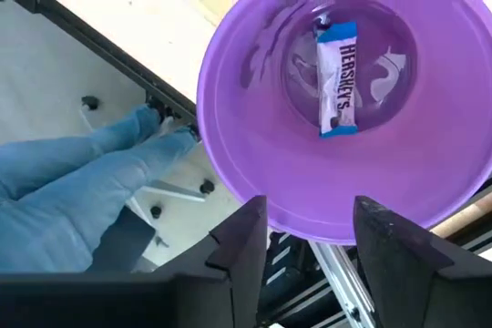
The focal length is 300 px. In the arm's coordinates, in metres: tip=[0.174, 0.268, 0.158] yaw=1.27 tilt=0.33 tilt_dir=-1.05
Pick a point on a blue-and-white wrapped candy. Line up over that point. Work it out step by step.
Blue-and-white wrapped candy: at (336, 77)
Spot straight below the gripper: (347, 83)
Offset right in the image ≈ -0.008 m
Offset up in the image ≈ 0.004 m
Image right, in the arm's axes = (cos(yaw), sin(yaw)) = (cos(1.27), sin(1.27)) = (0.296, 0.955)
Image up, in the arm's axes = (-sin(yaw), cos(yaw)) = (-0.955, 0.296)
Move = offset right · image right + offset up · image up = -0.008 · (0.296, 0.955) + 0.004 · (-0.955, 0.296) = (-0.006, -0.006) m
Goal = tip + move = (0.174, 0.268) + (-0.006, -0.006) = (0.168, 0.262) m
Length of the move = √((-0.006)² + (-0.006)²) = 0.008 m
Lined up before the move (within 0.02 m)? 0.008 < 0.02, so yes
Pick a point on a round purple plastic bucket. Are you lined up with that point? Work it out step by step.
Round purple plastic bucket: at (456, 182)
Spot straight below the gripper: (347, 83)
Offset right in the image ≈ 0.064 m
Offset up in the image ≈ -0.018 m
Image right, in the arm's axes = (cos(yaw), sin(yaw)) = (cos(1.27), sin(1.27)) = (0.296, 0.955)
Image up, in the arm's axes = (-sin(yaw), cos(yaw)) = (-0.955, 0.296)
Move = offset right · image right + offset up · image up = 0.064 · (0.296, 0.955) + (-0.018) · (-0.955, 0.296) = (0.036, 0.056) m
Goal = tip + move = (0.174, 0.268) + (0.036, 0.056) = (0.210, 0.324) m
Length of the move = √(0.036² + 0.056²) = 0.067 m
Lined up (within 0.02 m)? 0.067 ≥ 0.02, so no
